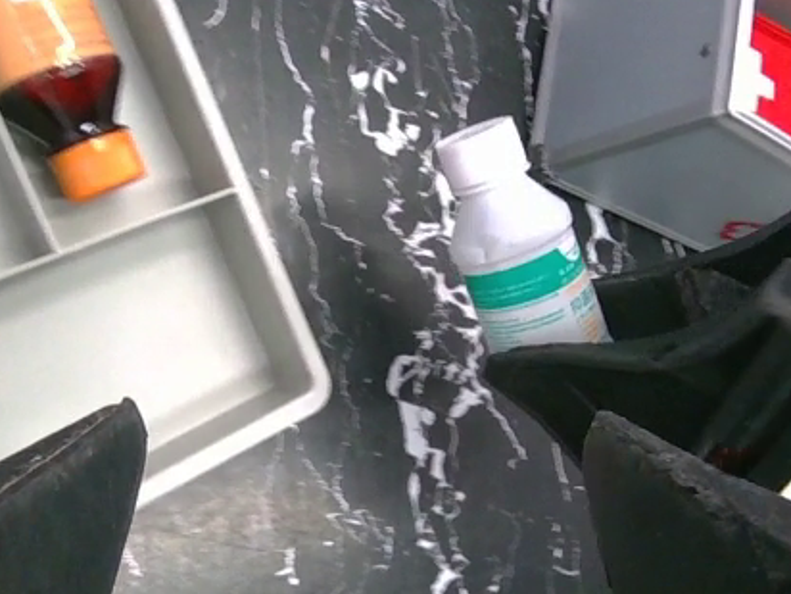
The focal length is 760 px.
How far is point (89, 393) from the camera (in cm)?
27.7
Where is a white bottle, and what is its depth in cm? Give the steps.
Pixel: (517, 252)
Edge pixels: (476, 126), (545, 342)
Apparent span = sqrt((545 - 476)**2 + (342 - 126)**2) = 227 px
Real span ~ 7.8 cm
Depth = focal length * real span / apparent span = 760 * 7.8 / 227 = 26.1 cm
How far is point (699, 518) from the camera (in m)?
0.097
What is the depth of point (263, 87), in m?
0.316
